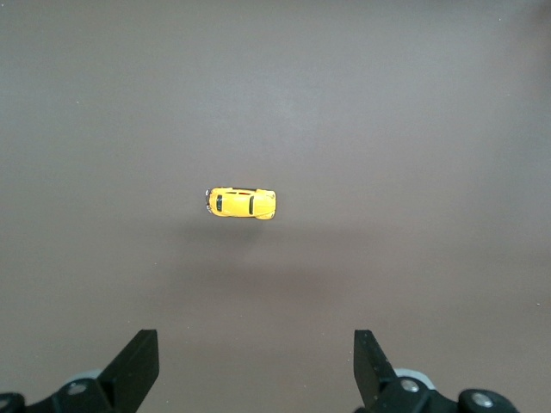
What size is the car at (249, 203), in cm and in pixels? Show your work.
True size ≈ 10.9 cm
Endpoints: (207, 201), (276, 205)
Size in pixels = √((276 - 207)² + (205 - 201)²) = 69 px
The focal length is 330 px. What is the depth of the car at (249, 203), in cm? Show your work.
Distance from the camera = focal length · true size / size in pixels = 330 · 10.9 / 69 = 52.1 cm
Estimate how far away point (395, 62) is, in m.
0.52
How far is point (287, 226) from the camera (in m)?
0.56
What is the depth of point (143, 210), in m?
0.56
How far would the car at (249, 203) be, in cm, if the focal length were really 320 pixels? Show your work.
Distance from the camera = focal length · true size / size in pixels = 320 · 10.9 / 69 = 50.6 cm
